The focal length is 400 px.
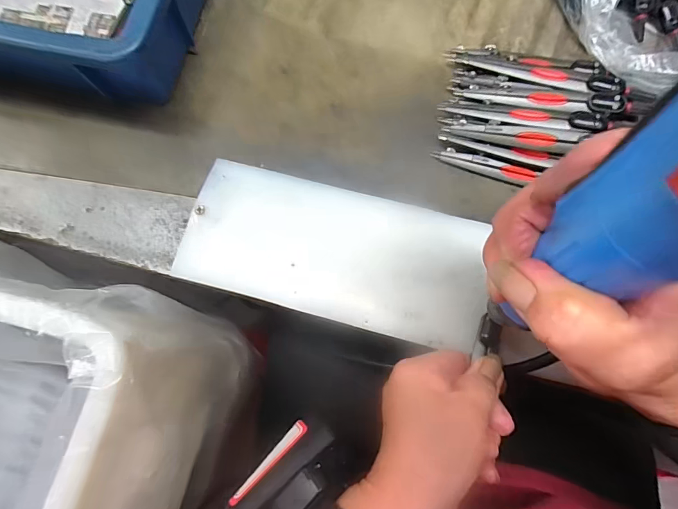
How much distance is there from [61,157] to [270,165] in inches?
6.40

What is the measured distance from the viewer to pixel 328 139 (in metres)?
0.306

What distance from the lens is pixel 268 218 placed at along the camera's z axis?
285 mm

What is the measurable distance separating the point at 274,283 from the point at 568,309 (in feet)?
0.633

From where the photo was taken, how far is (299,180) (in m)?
0.294

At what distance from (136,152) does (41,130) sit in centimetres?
8.2

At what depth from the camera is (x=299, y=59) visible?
326mm

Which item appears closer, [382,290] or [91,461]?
[91,461]

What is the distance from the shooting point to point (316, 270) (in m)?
0.276

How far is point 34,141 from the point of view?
1.011 ft

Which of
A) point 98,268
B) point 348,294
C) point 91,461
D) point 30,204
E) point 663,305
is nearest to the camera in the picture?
point 663,305

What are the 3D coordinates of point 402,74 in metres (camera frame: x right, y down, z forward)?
(0.052, -0.147, 0.323)

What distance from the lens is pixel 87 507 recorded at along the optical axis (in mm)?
177

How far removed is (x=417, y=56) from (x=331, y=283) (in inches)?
8.01

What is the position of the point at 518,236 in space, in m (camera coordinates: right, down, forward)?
(0.066, -0.007, 0.145)

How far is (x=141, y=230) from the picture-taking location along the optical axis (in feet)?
0.962

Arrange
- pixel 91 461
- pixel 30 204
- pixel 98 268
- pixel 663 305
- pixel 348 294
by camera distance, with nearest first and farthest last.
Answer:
pixel 663 305
pixel 91 461
pixel 348 294
pixel 30 204
pixel 98 268

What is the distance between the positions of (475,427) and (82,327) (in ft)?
0.643

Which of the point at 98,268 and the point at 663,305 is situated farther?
the point at 98,268

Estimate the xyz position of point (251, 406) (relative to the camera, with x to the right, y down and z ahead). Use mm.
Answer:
(-93, 161, 421)

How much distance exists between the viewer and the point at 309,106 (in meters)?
0.313

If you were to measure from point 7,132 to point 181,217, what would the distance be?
0.159 meters
